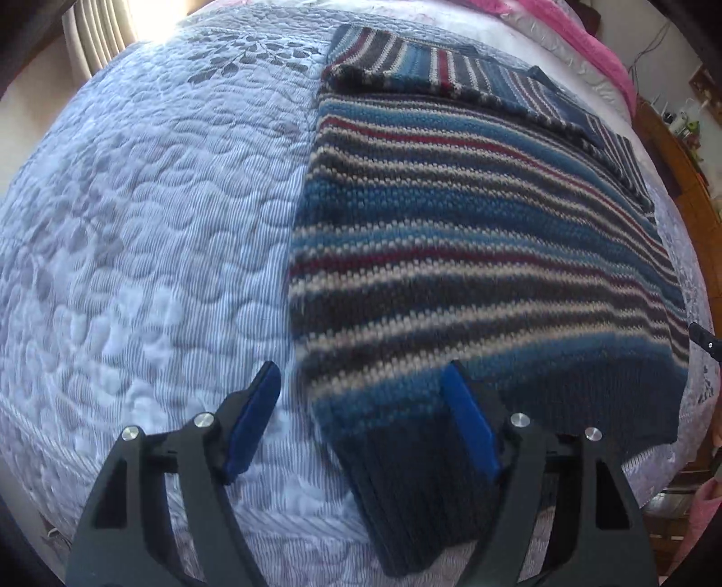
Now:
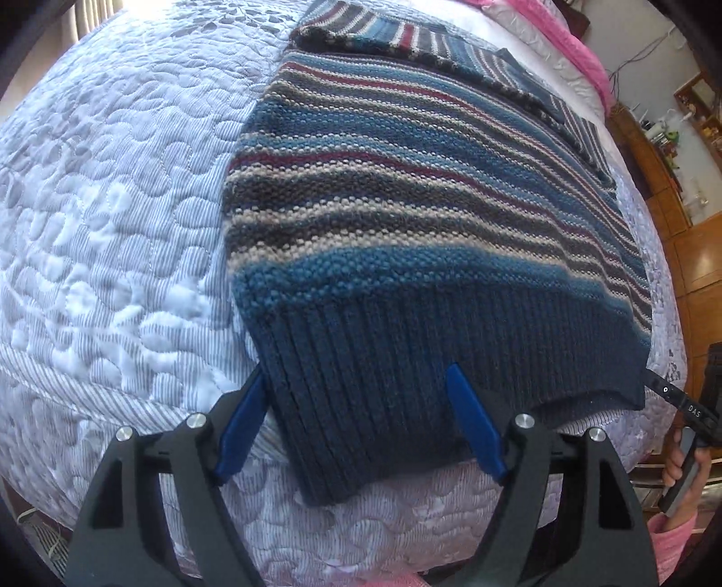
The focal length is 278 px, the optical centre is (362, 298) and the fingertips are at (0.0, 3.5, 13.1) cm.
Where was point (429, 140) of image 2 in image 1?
[491, 213]
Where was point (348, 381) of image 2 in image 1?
[427, 488]
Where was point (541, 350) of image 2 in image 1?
[589, 422]
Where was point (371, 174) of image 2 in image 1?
[442, 276]
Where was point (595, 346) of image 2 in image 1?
[635, 399]
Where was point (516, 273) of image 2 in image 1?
[572, 354]
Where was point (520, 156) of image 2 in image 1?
[572, 209]
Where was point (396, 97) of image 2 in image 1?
[451, 156]
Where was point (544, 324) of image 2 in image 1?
[593, 395]
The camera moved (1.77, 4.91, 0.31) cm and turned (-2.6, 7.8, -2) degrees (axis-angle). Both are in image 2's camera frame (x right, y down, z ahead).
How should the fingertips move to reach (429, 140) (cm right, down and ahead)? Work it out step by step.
Same point in image 1: (491, 213)
Lens distortion: too large to triangulate
Depth by eye: about 16.9 cm
Right of the camera: about 4.8 cm
Down from the camera: about -11.1 cm
From the fingertips = (right, down, depth) - fingertips = (4.8, -11.1, 16.9) - (0.0, 3.5, 13.1) = (4.8, -14.6, 3.8) cm
Is that point where the fingertips would close? no
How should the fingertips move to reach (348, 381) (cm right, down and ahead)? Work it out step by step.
Same point in image 1: (427, 488)
Lens distortion: too large to triangulate
Depth by eye: about 10.8 cm
Right of the camera: about -0.5 cm
Down from the camera: about 3.4 cm
From the fingertips = (right, down, depth) - fingertips = (-0.5, 3.4, 10.8) - (0.0, 3.5, 13.1) = (-0.5, -0.1, -2.3) cm
Is that point where the fingertips would close? yes
